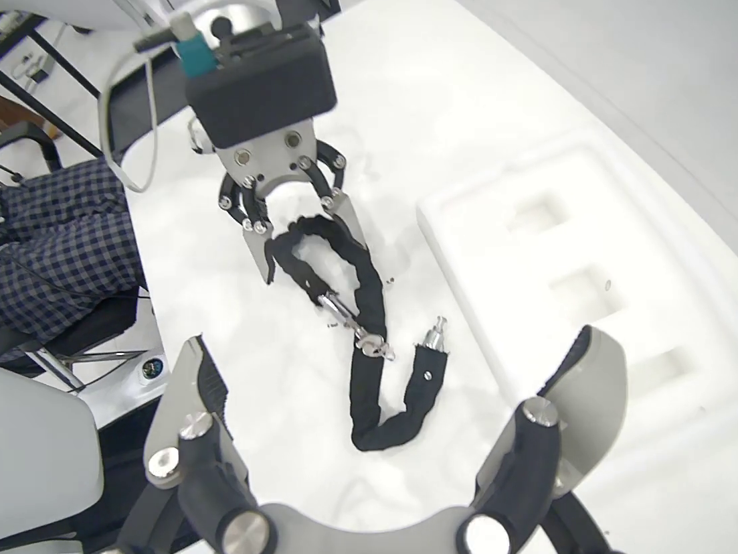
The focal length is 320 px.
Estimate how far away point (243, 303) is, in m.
0.40
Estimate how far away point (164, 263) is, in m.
0.44
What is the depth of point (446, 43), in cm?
45.0
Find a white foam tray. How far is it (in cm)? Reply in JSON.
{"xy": [553, 242], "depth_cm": 31.2}
